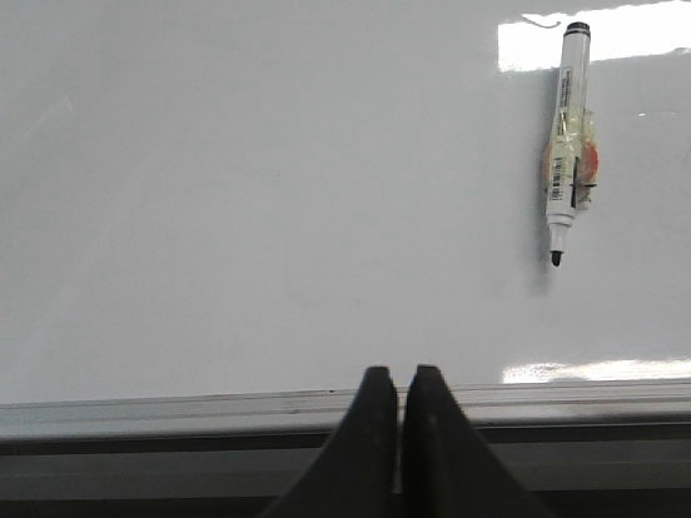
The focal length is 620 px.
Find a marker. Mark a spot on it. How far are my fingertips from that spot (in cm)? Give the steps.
Where the fingertips would meet: pixel (399, 410), depth ≈ 11.6 cm
Marker: pixel (571, 94), depth ≈ 34.0 cm
Ahead = object depth − fingertip depth = 34.0 − 11.6 = 22.4 cm
Right of the fingertips ≈ 9.4 cm
Down from the fingertips ≈ -11.0 cm
Total distance = √(ahead² + right² + down²) = √(22.4² + 9.4² + (-11.0)²) = 26.7 cm
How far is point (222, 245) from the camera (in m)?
0.354
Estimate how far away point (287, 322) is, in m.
0.337
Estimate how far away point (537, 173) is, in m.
0.350
